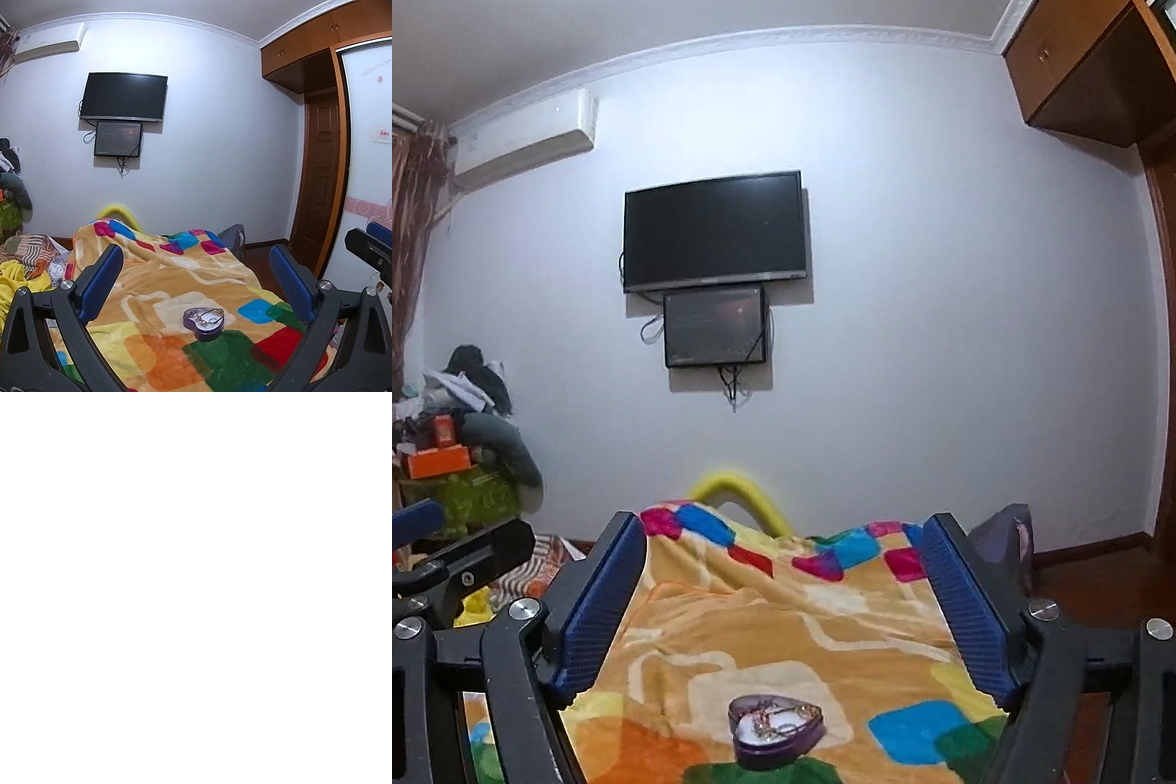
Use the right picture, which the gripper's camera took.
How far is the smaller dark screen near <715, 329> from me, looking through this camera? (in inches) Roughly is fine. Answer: 63
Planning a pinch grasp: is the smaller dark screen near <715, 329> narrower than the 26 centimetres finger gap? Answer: No.
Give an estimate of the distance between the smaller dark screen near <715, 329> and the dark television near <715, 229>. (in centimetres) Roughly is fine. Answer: 39
